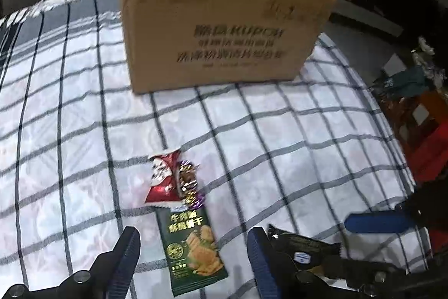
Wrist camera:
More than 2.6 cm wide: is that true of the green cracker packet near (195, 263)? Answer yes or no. Yes
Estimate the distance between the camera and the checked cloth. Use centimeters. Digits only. 24.1
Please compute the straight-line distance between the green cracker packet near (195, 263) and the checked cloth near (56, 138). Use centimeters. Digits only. 20.5
